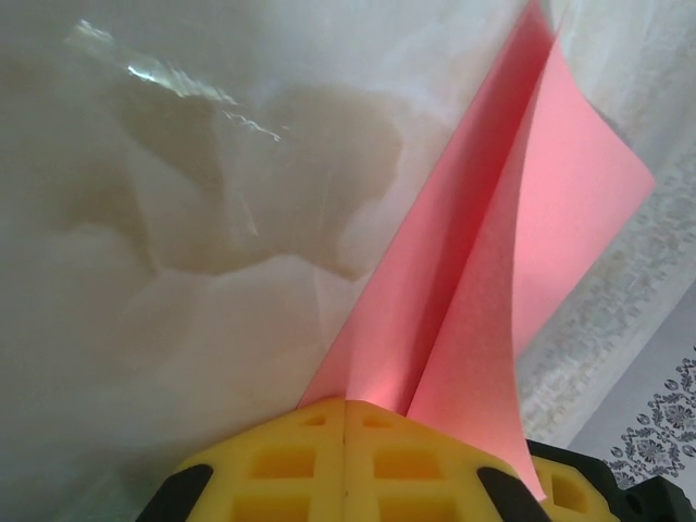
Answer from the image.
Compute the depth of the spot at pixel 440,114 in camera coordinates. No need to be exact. The camera is 7 cm from the spot at pixel 440,114.
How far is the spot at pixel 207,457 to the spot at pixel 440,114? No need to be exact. Straight line: 6 cm.
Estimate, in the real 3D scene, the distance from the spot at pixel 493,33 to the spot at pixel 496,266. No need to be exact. Straight line: 5 cm.
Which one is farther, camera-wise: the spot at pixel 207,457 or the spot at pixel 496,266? That's the spot at pixel 496,266.
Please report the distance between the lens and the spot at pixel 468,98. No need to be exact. 7 cm or so.
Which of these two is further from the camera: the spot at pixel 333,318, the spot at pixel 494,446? It's the spot at pixel 494,446.
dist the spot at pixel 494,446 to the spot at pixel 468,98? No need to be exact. 8 cm
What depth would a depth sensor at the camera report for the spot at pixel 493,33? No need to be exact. Around 6 cm.
